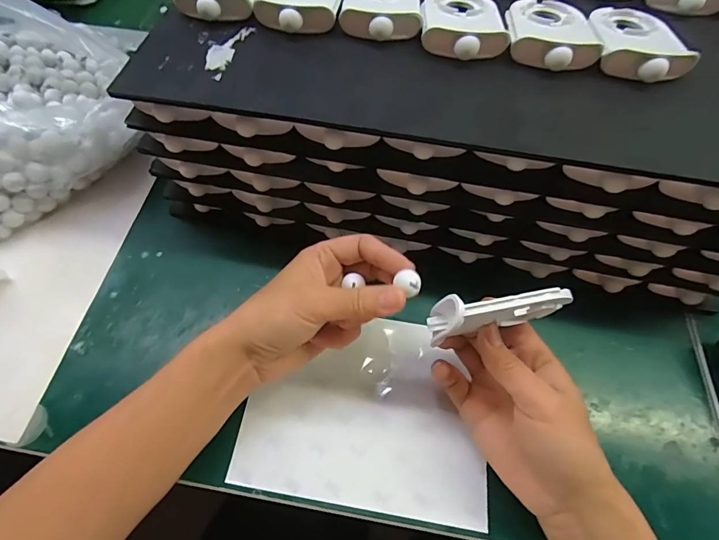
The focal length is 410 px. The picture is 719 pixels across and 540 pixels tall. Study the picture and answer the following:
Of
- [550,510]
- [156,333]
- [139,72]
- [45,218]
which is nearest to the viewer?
[550,510]

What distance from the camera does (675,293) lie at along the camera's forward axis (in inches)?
14.18

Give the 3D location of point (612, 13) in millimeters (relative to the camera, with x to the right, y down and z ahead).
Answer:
(190, -194, 322)

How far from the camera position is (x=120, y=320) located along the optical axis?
12.73 inches

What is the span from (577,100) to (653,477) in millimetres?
262

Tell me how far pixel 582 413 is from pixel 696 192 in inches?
6.15

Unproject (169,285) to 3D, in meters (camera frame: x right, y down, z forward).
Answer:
(-0.162, 0.013, 0.343)

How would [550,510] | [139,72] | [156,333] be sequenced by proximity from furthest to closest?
[156,333] > [139,72] > [550,510]

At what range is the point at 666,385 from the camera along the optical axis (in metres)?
0.331

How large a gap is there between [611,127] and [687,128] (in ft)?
0.149

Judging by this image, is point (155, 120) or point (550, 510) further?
point (155, 120)

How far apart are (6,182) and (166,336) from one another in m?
0.185

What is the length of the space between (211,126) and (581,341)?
33.4 centimetres

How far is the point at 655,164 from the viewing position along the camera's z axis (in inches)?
10.00

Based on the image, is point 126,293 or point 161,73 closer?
point 161,73

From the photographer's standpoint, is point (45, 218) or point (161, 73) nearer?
point (161, 73)

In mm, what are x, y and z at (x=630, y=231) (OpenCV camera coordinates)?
(193, -27, 305)

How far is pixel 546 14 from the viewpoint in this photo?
0.318 meters

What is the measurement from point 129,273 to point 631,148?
379mm

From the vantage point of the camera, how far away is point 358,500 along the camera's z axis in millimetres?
271

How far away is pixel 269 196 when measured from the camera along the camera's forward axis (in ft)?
1.130

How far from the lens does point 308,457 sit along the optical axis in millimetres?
284

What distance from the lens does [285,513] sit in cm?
44.0
